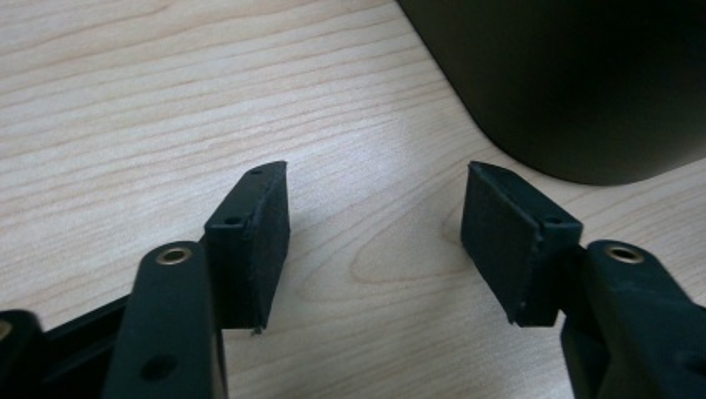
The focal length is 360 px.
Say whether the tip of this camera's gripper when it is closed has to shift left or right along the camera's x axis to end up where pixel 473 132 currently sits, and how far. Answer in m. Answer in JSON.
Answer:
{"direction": "right", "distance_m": 0.037}

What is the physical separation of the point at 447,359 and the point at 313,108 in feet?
0.291

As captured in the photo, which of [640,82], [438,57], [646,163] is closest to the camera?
[640,82]

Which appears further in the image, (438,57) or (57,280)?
(438,57)

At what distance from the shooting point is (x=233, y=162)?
116mm

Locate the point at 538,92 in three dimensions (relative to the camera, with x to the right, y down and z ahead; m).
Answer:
(0.050, -0.029, 0.096)

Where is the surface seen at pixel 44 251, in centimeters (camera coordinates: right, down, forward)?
(-8.7, 1.5, 10.1)

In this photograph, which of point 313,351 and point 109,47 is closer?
point 313,351

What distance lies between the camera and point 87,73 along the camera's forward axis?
12.9cm

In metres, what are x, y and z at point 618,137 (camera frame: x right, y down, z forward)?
(0.069, -0.016, 0.093)

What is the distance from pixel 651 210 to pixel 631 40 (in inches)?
2.61

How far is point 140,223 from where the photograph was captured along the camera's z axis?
106mm

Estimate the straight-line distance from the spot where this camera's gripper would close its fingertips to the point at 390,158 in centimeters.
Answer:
1.6

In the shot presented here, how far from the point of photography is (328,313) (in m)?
0.097

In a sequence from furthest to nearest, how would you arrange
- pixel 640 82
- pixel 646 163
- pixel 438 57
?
pixel 438 57 → pixel 646 163 → pixel 640 82

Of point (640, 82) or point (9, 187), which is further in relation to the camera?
point (9, 187)

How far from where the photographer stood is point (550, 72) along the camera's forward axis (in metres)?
0.090

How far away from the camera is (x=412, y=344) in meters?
0.094

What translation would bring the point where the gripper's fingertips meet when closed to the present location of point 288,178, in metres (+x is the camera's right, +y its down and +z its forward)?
(-0.025, -0.002, 0.006)

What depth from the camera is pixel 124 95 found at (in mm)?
126

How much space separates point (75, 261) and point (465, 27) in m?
0.134

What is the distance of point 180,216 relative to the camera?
0.107m

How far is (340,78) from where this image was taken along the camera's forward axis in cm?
13.2

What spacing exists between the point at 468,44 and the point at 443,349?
0.301ft

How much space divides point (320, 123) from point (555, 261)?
83 mm

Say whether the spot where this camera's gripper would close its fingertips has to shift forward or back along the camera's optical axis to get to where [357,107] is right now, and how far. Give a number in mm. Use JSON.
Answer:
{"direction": "forward", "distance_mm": 19}

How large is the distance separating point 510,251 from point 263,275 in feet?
0.169
